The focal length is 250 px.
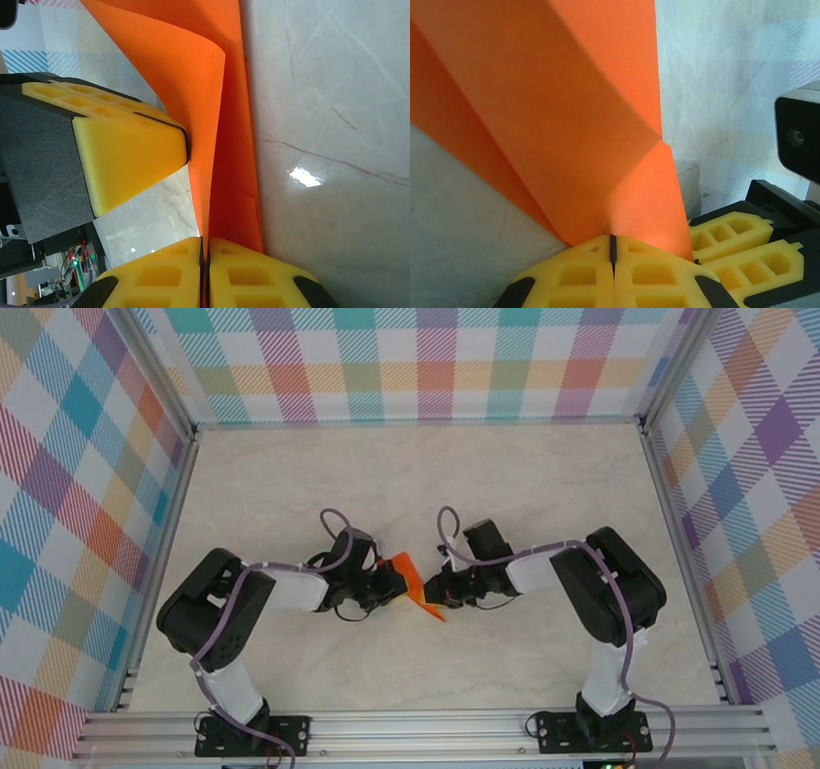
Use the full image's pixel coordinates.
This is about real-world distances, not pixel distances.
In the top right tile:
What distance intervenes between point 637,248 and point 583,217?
0.065 feet

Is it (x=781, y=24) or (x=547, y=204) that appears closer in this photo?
(x=547, y=204)

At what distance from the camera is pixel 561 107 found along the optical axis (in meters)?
0.064

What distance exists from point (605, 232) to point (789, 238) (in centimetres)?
8.7

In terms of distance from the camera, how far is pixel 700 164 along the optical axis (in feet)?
0.463

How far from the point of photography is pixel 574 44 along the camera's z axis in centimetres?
6.2

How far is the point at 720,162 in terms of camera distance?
0.164m

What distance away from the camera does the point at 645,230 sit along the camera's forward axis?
104mm

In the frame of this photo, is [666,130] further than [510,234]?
Yes

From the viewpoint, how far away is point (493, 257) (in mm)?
63

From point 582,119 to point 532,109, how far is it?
1.5 centimetres

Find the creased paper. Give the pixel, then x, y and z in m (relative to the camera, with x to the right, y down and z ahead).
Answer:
(570, 115), at (-0.011, -0.010, 0.067)

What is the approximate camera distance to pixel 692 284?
0.197ft

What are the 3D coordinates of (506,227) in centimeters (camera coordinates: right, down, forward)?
(-2.7, 1.8, 6.4)

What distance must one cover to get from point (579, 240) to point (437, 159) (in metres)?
0.049

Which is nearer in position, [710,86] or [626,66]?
[626,66]

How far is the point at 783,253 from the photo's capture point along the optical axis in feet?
0.353

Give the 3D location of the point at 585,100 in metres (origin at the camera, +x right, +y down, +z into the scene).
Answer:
(-0.007, -0.015, 0.069)
